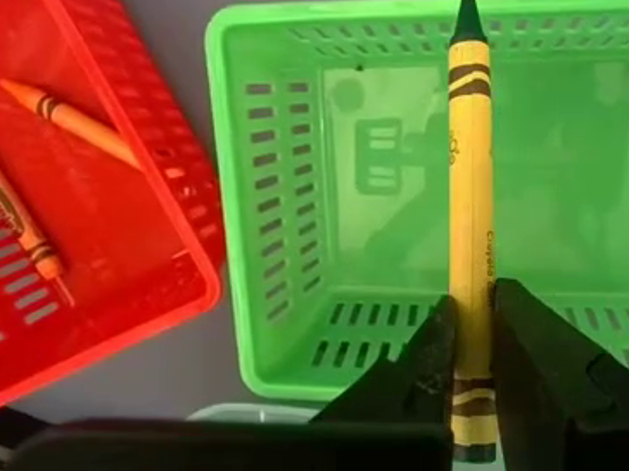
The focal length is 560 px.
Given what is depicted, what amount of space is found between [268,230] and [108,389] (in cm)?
13.6

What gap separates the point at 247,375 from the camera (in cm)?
17.8

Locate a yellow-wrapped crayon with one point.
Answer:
[470,194]

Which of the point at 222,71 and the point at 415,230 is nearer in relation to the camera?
the point at 222,71

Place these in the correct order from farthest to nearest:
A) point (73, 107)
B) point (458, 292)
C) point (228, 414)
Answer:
point (228, 414) → point (73, 107) → point (458, 292)

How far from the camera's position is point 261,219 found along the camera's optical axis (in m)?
0.18

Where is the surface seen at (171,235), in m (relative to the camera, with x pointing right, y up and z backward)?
(-0.056, 0.000, -0.234)

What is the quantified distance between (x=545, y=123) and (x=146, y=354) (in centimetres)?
19.1

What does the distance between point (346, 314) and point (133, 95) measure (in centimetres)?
10.3

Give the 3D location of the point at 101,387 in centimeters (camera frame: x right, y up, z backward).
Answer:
(-9.4, -6.8, -26.9)

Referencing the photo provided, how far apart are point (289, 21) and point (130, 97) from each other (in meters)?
0.06

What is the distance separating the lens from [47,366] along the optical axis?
0.651 ft

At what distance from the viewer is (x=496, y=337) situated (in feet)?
0.27

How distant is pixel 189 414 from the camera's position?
10.26 inches

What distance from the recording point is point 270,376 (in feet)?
0.59

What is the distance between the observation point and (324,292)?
21.8cm

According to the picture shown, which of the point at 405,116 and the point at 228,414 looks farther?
the point at 228,414

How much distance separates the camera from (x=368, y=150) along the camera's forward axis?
205mm
